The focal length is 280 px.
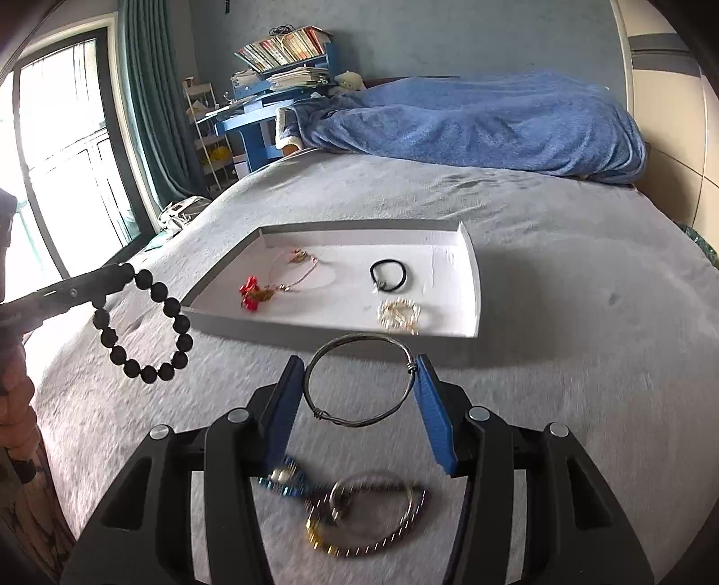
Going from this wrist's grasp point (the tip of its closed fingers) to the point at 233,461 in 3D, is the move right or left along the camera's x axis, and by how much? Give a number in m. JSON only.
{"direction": "left", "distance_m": 0.033}

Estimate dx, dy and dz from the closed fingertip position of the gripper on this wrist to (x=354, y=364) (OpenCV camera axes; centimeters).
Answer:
(-0.2, 1.9, 9.0)

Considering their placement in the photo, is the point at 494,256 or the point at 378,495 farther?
the point at 494,256

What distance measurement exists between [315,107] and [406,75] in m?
0.76

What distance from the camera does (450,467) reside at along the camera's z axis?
61 mm

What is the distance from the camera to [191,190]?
1.72 metres

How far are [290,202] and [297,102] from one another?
0.70 metres

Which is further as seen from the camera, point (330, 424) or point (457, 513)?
point (330, 424)

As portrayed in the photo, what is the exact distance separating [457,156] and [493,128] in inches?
6.48

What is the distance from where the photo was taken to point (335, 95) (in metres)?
1.10

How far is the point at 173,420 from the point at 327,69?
1.67 m

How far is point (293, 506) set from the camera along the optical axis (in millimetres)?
133

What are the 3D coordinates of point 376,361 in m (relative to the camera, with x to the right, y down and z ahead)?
(0.016, 0.053, 0.219)

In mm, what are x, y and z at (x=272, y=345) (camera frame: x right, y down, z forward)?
(-76, 46, 243)

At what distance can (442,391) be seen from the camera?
0.293 ft

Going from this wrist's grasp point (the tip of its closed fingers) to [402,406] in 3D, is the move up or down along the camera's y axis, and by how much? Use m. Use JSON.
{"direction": "down", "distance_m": 0.042}

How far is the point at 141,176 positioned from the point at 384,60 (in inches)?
71.24

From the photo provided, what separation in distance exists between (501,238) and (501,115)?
688 millimetres

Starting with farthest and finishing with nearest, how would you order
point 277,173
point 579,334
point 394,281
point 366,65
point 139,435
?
1. point 366,65
2. point 277,173
3. point 394,281
4. point 579,334
5. point 139,435

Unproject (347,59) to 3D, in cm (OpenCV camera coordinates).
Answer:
(-5.3, -148.3, 127.0)

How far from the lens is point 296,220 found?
48.4 centimetres

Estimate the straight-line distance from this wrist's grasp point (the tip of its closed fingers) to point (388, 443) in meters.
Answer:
0.07

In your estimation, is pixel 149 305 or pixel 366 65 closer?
pixel 149 305

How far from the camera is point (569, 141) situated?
0.55 meters

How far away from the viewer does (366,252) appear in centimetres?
35.1

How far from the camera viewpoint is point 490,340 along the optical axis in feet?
0.71

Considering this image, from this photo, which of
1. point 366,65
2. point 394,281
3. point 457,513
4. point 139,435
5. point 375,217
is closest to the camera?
point 457,513
